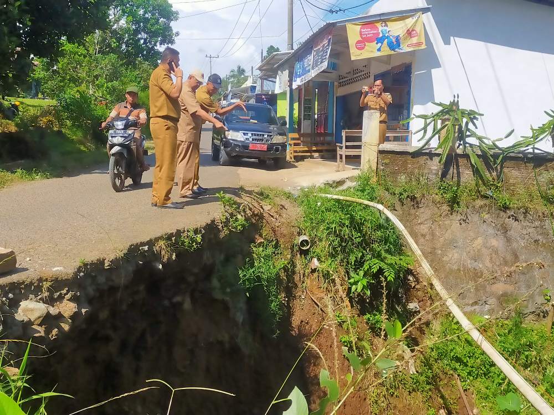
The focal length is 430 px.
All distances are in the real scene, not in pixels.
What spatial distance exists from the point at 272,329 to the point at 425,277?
252 centimetres

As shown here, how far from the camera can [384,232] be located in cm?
613

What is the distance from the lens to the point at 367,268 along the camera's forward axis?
5871 mm

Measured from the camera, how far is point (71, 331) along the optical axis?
315 cm

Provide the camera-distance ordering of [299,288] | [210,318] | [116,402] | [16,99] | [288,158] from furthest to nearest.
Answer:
[16,99] > [288,158] > [299,288] > [210,318] > [116,402]

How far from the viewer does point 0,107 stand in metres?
8.58

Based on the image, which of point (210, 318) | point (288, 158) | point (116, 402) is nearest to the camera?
point (116, 402)

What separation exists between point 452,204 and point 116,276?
5258 mm

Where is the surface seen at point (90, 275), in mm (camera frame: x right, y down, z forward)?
(-1475, 537, 3387)

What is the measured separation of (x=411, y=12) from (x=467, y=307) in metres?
5.88

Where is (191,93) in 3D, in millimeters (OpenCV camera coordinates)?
(-1156, -1537, 5777)

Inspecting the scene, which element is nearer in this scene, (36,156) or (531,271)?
(531,271)

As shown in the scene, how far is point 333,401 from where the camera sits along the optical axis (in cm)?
131

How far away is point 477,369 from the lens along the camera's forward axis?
232 inches

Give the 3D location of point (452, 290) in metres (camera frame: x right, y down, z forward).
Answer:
(2.71, 1.28, 6.61)

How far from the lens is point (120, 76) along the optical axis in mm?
19031

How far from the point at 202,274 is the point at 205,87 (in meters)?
3.13

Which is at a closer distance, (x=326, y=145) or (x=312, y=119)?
(x=326, y=145)

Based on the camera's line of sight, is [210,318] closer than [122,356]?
No

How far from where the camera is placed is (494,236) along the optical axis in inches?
263

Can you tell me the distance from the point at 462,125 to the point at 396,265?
8.17ft

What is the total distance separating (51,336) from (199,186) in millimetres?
3777

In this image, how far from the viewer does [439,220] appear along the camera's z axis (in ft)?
22.5
